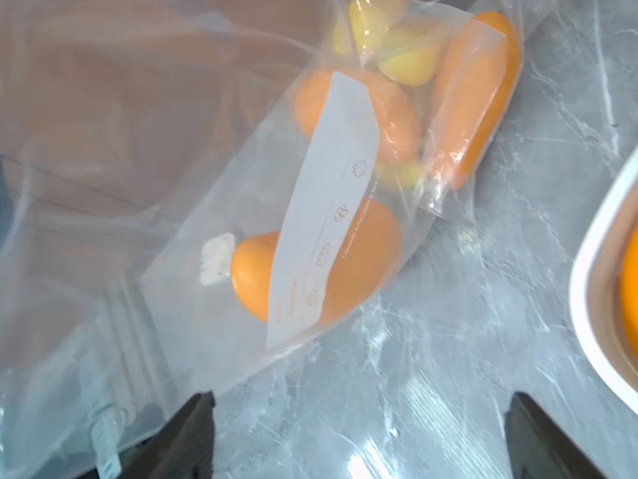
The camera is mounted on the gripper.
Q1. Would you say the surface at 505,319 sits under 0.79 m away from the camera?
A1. Yes

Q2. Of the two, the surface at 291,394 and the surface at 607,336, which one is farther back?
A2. The surface at 291,394

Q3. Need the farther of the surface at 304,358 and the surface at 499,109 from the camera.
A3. The surface at 304,358

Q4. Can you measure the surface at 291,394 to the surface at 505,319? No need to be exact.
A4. Approximately 0.23 m

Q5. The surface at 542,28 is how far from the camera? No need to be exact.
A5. Approximately 0.37 m

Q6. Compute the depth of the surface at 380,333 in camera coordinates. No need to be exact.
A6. Approximately 0.40 m

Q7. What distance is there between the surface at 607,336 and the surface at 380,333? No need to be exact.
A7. Approximately 0.20 m

